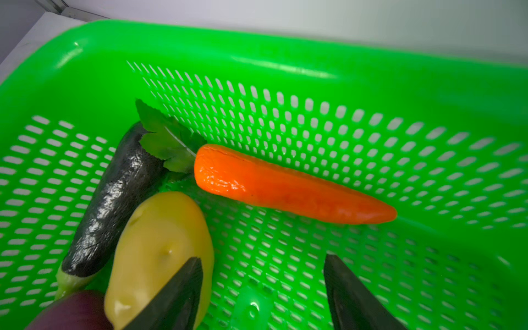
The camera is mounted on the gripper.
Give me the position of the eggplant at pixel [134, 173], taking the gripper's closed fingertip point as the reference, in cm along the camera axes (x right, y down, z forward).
(-10.2, -4.0, 5.7)
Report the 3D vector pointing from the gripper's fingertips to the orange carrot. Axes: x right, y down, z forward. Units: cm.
(-2.0, -4.0, 4.1)
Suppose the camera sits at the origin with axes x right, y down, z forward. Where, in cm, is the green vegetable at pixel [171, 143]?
(-7.2, -1.2, 15.1)
